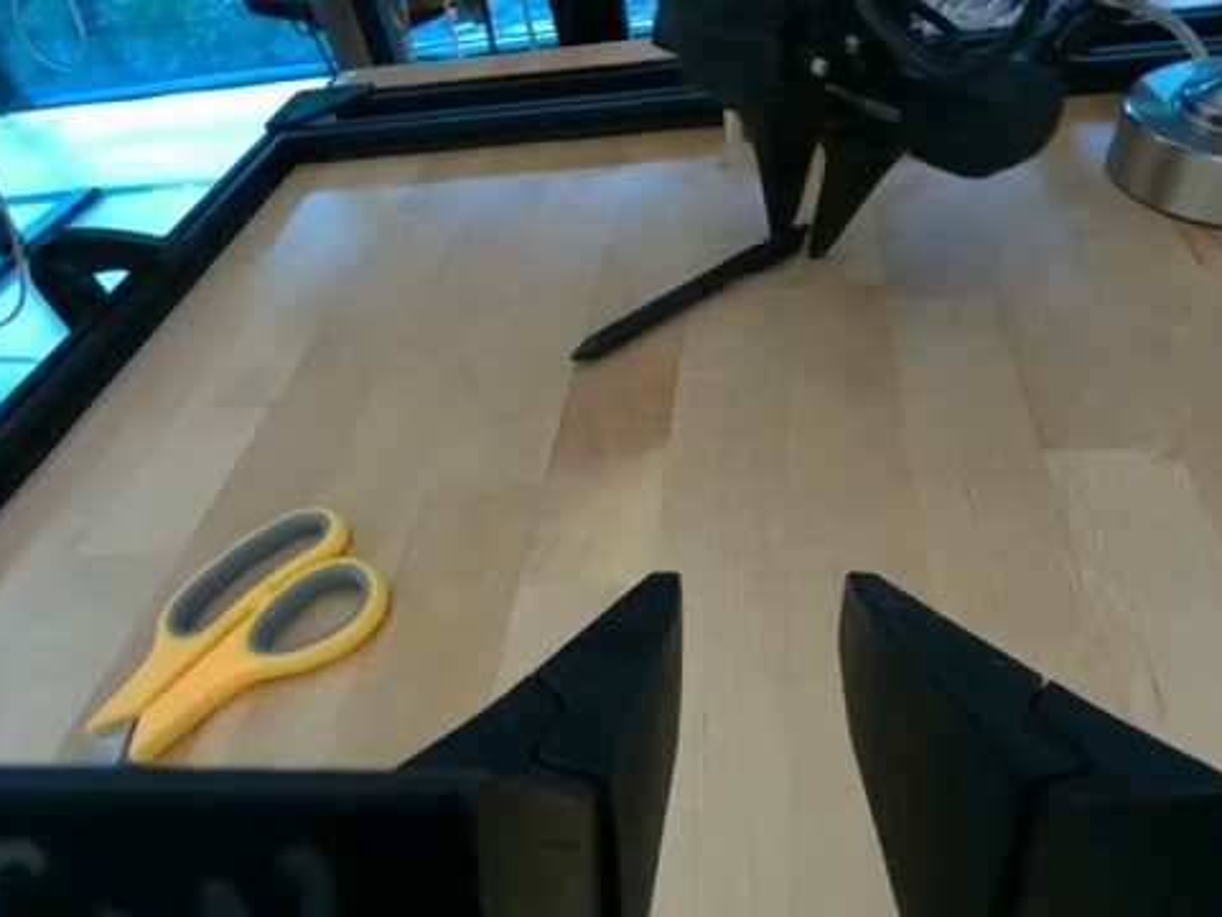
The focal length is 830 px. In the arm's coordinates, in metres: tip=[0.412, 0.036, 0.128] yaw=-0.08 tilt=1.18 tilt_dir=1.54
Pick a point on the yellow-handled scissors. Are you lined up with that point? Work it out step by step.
Yellow-handled scissors: pixel (250, 625)
Where the gripper would land if lowered straight down: below the image
Error right in the image ≈ -0.175 m
Error up in the image ≈ 0.100 m
Image right, in the arm's axes = (cos(yaw), sin(yaw)) = (cos(-0.08), sin(-0.08)) = (0.997, -0.080)
Image up, in the arm's axes = (-sin(yaw), cos(yaw)) = (0.080, 0.997)
Move = error right · image right + error up · image up = -0.175 · (0.997, -0.080) + 0.100 · (0.080, 0.997) = (-0.166, 0.114) m
Goal = tip + move = (0.412, 0.036) + (-0.166, 0.114) = (0.246, 0.150) m
Length of the move = √((-0.166)² + 0.114²) = 0.201 m
Lined up (within 0.02 m)? 0.201 ≥ 0.02, so no
